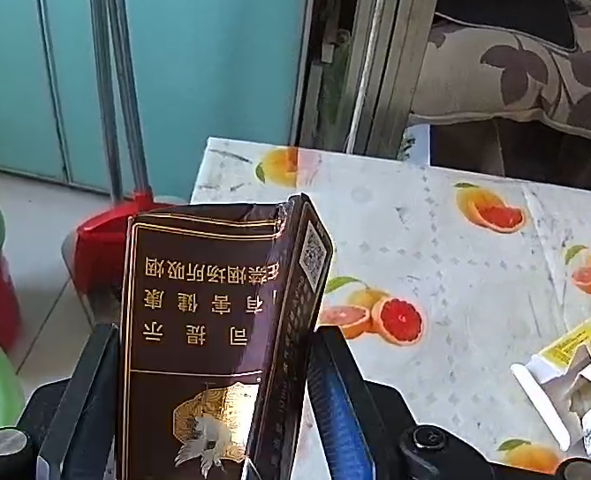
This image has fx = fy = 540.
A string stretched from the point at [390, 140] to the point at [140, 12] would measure 44 cm.
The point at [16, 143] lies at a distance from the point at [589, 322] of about 100 cm.
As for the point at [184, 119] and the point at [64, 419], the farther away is the point at [184, 119].
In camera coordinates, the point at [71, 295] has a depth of 88 cm.
